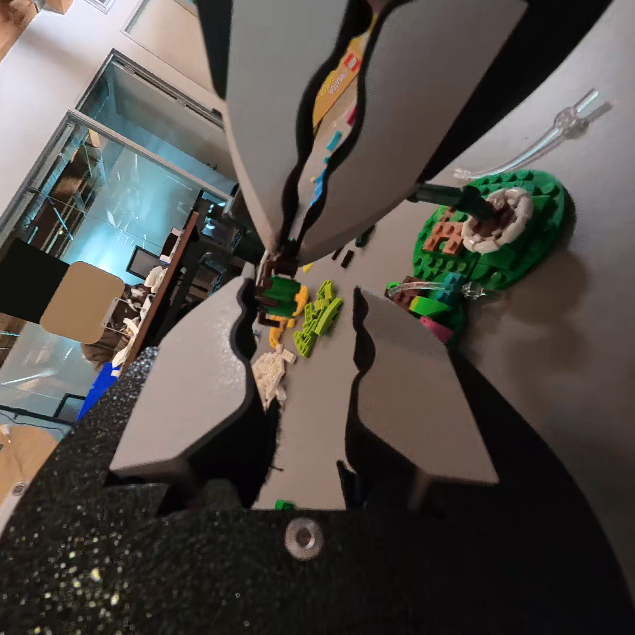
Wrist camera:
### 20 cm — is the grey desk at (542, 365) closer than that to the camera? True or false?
true

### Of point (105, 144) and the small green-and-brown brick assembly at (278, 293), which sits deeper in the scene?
point (105, 144)

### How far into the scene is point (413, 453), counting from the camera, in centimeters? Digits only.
6.7

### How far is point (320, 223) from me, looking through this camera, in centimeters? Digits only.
10.8

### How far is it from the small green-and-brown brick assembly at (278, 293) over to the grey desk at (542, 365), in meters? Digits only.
0.096

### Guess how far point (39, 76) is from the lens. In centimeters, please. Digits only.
317.2

